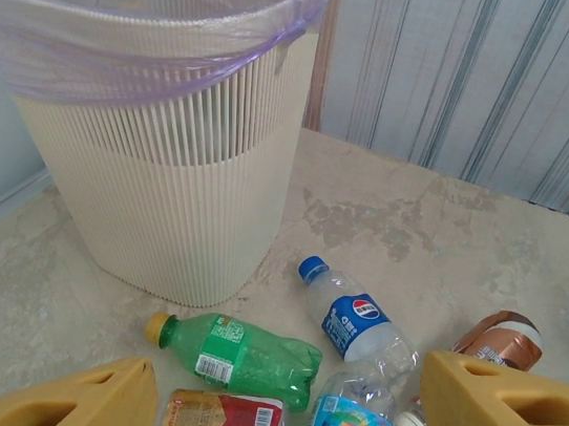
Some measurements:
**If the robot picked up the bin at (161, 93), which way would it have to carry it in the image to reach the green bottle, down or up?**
down

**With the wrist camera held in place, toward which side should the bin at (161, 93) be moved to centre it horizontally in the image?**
right

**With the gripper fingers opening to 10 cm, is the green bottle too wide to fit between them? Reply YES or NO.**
NO

